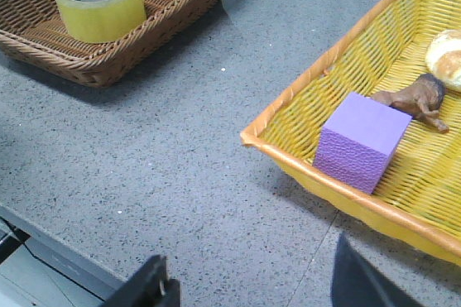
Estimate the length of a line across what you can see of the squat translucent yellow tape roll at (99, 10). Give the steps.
Physical size ≈ 10.5 cm
Edges: (60, 11), (144, 11)
Size in the image = 144 - 60 = 84 px
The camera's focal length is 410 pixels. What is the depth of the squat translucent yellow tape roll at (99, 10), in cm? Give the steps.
Depth = focal length · physical size / size in the image = 410 · 10.5 / 84 = 51.2 cm
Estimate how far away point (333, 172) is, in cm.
37.3
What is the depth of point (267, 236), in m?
0.363
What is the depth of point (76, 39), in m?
0.552
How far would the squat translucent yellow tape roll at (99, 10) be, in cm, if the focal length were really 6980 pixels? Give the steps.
Depth = focal length · physical size / size in the image = 6980 · 10.5 / 84 = 872.5 cm
